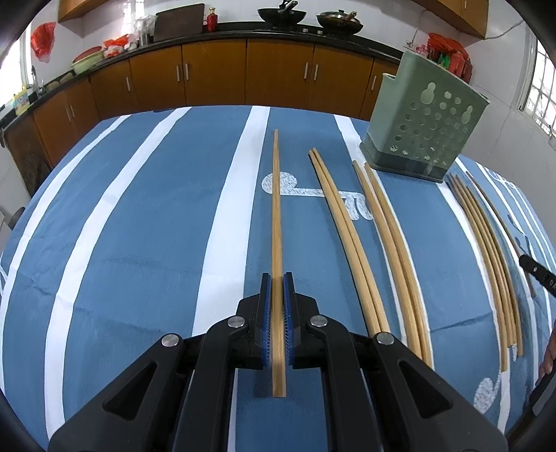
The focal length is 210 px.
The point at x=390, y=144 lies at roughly 203 millimeters from the camera.
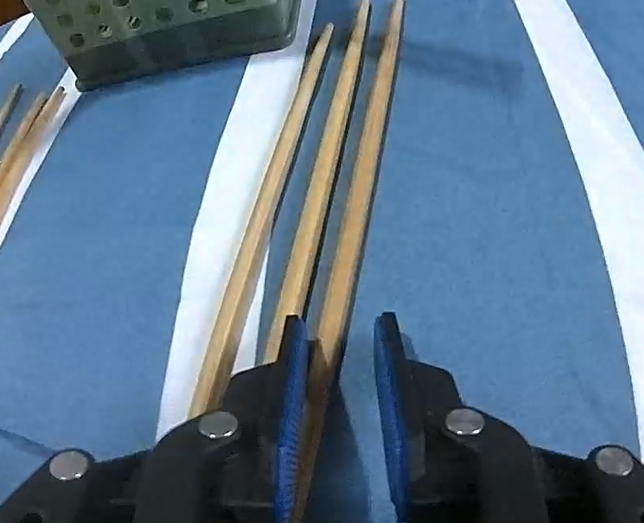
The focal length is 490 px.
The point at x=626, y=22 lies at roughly 185 millimeters from the camera.
